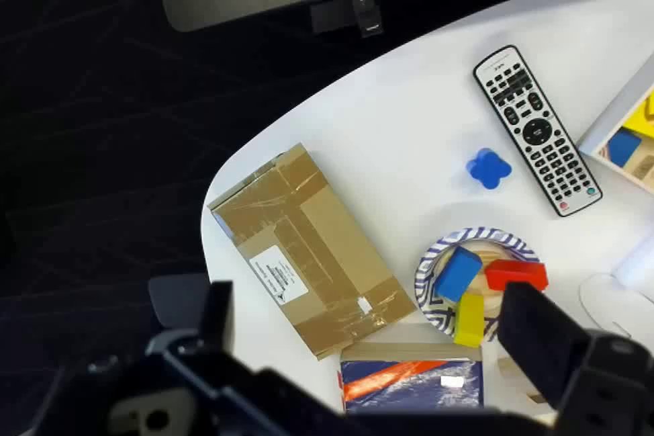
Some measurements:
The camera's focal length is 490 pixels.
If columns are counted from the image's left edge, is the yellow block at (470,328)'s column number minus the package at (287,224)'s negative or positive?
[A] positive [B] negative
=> A
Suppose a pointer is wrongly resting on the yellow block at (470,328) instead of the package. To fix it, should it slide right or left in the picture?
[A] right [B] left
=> B
